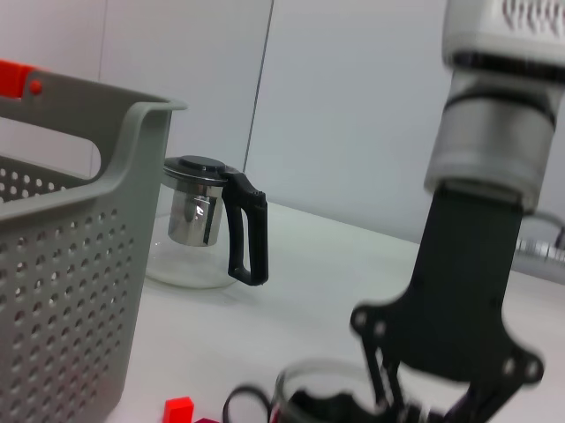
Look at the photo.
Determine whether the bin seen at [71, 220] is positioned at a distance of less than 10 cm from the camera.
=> Nope.
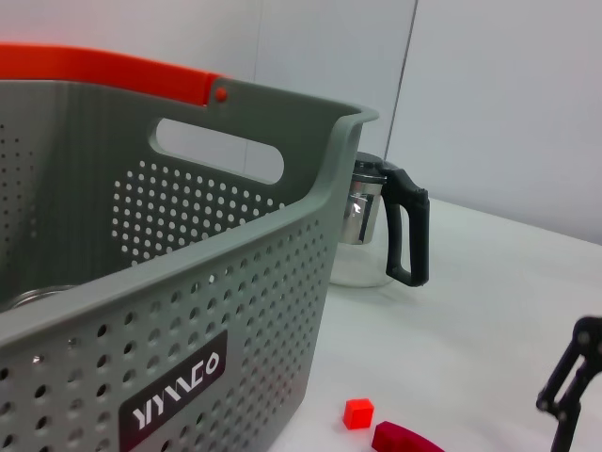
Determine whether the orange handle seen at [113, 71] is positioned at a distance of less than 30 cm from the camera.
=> Nope.
